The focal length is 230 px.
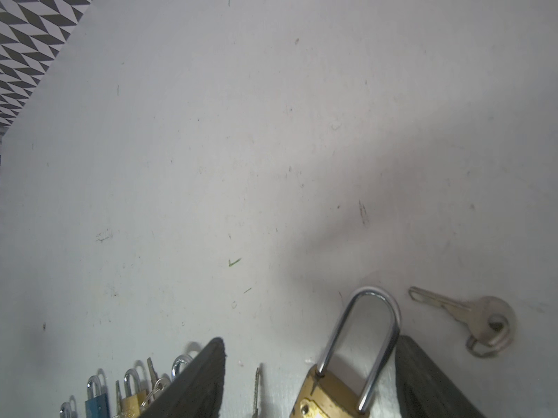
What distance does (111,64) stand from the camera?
296mm

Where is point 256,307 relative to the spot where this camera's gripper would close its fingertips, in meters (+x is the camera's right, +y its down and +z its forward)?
(-0.023, -0.002, 0.044)

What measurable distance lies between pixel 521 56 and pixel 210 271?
180mm

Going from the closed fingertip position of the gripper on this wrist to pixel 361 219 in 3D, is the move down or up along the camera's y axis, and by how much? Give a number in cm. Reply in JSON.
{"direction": "up", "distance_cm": 5.1}

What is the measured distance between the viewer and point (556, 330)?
0.195 feet

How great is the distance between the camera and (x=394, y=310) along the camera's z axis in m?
0.090

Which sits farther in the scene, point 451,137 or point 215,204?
point 215,204

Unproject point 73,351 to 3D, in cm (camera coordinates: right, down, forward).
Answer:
(-24.0, 15.8, 29.8)

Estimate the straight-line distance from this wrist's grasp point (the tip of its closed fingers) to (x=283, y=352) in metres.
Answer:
0.036

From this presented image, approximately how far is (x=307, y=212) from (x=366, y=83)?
63 millimetres

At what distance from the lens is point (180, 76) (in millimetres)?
206

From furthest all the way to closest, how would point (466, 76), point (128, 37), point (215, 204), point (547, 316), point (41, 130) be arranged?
1. point (41, 130)
2. point (128, 37)
3. point (215, 204)
4. point (466, 76)
5. point (547, 316)

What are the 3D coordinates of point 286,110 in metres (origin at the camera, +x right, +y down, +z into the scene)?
(0.006, -0.051, 0.134)

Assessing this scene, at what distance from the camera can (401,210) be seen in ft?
0.302

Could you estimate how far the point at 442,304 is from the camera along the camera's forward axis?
3.11 inches

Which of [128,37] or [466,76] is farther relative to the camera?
[128,37]

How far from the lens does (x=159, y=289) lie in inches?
7.82

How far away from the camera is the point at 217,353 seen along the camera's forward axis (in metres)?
0.085

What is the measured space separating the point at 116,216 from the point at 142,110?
0.102 m

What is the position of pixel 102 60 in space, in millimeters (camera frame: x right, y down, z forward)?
(-206, -163, 314)

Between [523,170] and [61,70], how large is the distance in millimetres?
566

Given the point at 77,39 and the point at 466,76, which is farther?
the point at 77,39

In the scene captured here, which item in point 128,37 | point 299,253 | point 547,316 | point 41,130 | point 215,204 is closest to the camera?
point 547,316

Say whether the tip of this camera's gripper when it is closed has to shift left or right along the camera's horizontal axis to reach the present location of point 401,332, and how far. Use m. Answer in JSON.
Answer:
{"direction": "right", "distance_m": 0.039}

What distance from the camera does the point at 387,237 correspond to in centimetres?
9.4

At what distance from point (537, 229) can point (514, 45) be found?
60mm

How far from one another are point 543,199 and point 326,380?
0.105 meters
